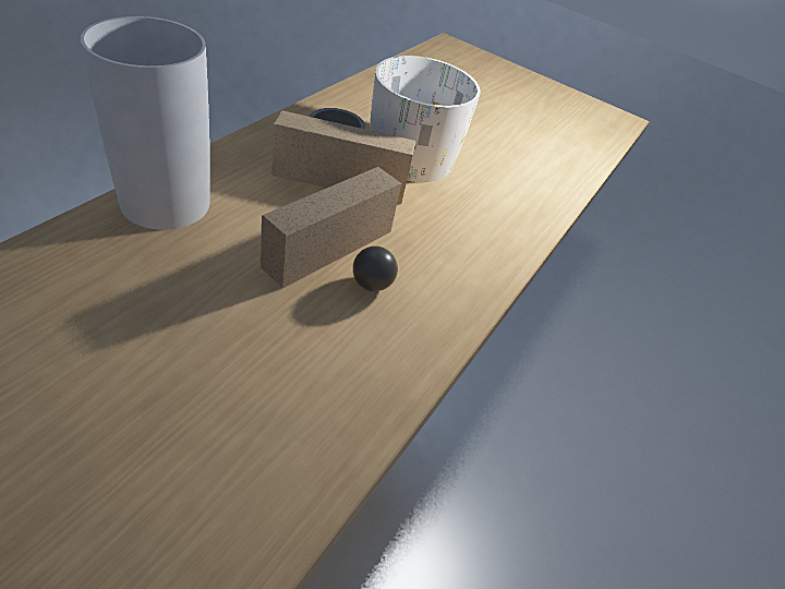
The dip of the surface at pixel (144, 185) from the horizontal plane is 88 deg.
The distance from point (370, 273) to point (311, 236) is 3.3 inches.
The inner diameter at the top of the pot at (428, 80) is 6.0 inches.
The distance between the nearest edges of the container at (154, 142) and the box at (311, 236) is 4.6 inches.
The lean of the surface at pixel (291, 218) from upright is 90 deg.
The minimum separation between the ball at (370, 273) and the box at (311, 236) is 1.3 inches.
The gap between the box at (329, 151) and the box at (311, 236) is 1.8 inches.
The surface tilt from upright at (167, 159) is 1 deg.
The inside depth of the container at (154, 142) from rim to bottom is 8.5 inches.
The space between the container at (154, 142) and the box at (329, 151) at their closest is 3.9 inches.
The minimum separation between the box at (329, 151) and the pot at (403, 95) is 0.7 inches.
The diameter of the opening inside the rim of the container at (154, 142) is 4.7 inches.
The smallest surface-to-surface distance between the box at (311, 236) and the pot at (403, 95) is 4.3 inches.
